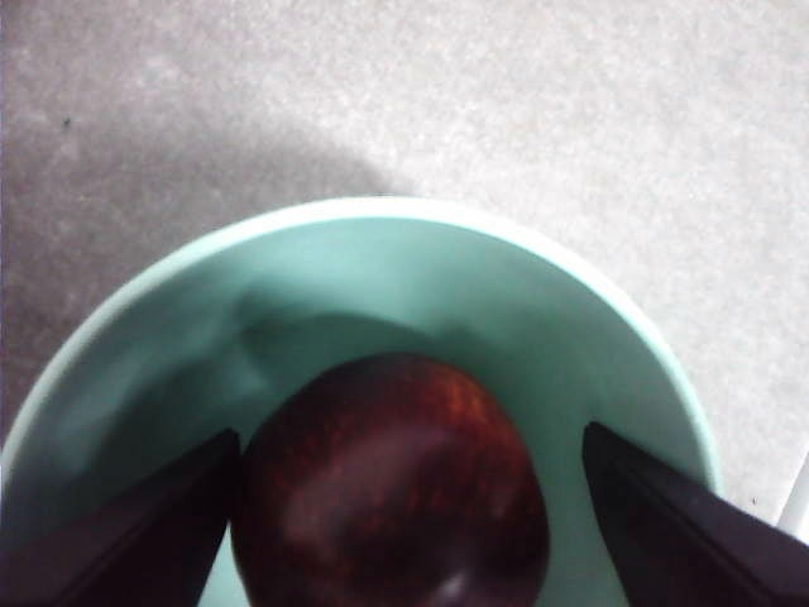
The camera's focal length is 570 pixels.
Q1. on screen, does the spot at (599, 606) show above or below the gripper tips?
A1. below

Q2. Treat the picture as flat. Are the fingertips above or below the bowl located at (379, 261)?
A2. below

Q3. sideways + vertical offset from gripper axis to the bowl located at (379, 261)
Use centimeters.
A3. left 0.8; up 3.6

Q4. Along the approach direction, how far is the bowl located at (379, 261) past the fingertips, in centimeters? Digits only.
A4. 1.4

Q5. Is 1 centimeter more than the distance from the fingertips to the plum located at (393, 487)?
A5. no

